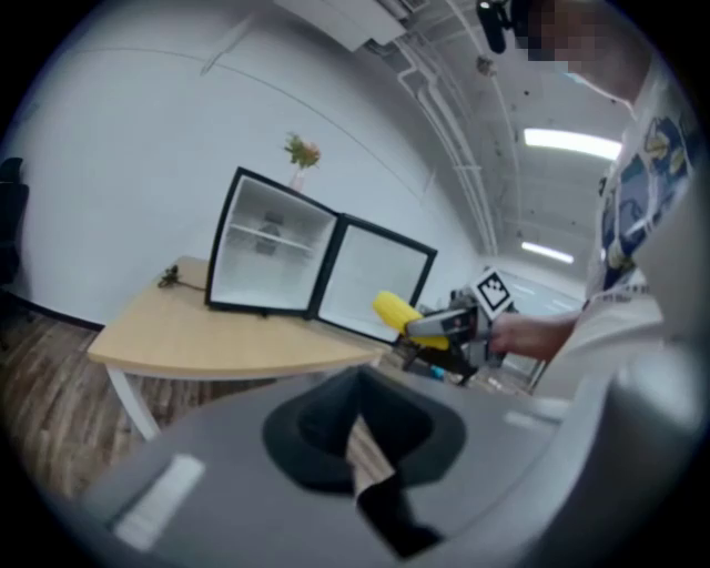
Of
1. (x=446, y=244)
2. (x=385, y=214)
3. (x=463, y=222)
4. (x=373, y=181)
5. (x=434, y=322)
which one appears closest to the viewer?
(x=434, y=322)

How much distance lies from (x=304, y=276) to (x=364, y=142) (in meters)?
1.488

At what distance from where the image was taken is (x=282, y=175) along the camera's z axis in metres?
1.045

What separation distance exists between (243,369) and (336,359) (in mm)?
286

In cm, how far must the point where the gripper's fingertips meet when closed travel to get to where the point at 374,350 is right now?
61.2

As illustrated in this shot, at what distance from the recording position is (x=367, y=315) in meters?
0.670

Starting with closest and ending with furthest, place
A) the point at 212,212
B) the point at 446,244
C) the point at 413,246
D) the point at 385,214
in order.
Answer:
the point at 413,246 < the point at 212,212 < the point at 385,214 < the point at 446,244

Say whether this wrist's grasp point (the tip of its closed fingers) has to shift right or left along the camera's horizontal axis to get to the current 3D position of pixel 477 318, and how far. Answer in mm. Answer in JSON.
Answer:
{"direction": "right", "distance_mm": 175}

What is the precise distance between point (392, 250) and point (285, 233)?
489mm

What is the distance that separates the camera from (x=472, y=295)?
23.3 centimetres

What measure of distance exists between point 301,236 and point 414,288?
57.6 centimetres

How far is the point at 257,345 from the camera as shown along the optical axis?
432mm

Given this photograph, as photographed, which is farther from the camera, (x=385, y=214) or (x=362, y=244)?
(x=385, y=214)

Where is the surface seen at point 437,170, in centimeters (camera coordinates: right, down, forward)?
(127.2, -176.6, 215.0)

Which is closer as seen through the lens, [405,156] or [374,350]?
[374,350]

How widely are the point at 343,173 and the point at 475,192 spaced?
238.8 cm

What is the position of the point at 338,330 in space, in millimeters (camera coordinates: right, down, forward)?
(-76, 211, 744)

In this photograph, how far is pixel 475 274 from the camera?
4744 millimetres

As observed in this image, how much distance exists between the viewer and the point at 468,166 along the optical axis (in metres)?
1.640

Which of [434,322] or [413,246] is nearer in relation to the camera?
[434,322]

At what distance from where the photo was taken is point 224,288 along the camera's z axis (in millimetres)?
547

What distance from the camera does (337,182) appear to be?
4.340 feet

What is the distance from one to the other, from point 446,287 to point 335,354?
12.354 feet

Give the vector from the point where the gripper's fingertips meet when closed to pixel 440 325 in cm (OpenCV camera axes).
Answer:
(12.1, 1.0, 12.3)

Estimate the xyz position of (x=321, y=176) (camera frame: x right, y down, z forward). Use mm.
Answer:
(-282, -878, 1221)

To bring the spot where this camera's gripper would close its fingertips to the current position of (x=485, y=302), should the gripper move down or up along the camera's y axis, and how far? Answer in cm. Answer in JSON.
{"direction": "up", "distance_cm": 2.5}

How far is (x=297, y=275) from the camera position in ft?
2.594
